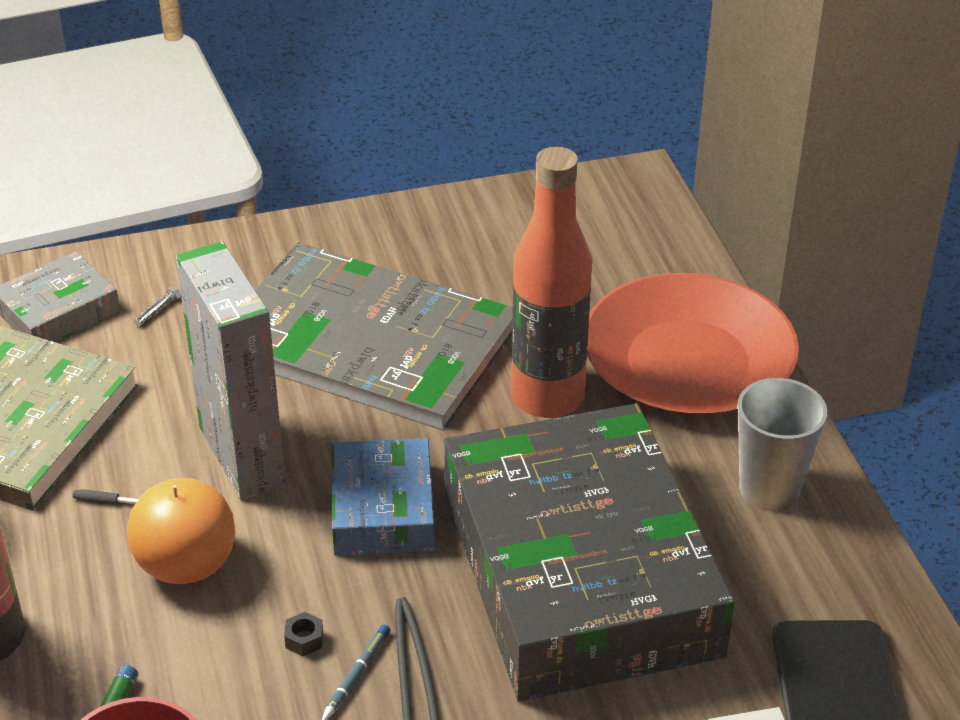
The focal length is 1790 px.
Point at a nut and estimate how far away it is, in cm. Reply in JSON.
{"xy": [302, 625], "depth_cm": 126.7}
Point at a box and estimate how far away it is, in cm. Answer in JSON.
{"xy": [232, 369], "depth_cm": 128.0}
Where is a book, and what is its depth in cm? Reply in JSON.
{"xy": [380, 334], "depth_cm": 148.7}
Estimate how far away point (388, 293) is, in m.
1.53
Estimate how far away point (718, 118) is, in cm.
261.3
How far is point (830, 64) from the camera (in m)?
2.26
